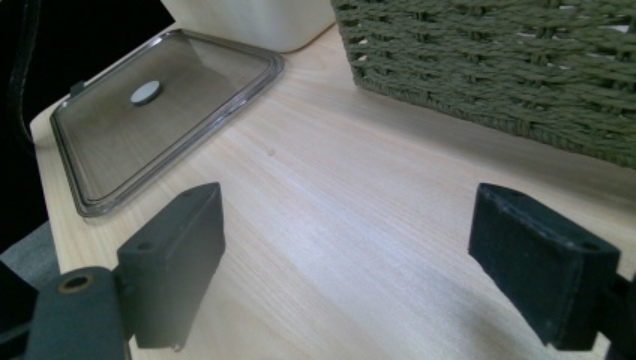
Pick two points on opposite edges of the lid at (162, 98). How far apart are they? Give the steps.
Physical span ~ 20.3 cm
Opposite edges: (66, 172), (233, 44)
Apparent span = sqrt((233 - 66)**2 + (172 - 44)**2) = 210 px
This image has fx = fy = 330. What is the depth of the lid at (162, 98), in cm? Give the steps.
Depth = focal length * physical span / apparent span = 330 * 20.3 / 210 = 31.9 cm
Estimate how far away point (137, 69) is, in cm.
42.0
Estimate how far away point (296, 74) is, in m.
0.273
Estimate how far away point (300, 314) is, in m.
0.141
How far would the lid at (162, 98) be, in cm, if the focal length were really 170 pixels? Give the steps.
Depth = focal length * physical span / apparent span = 170 * 20.3 / 210 = 16.4 cm
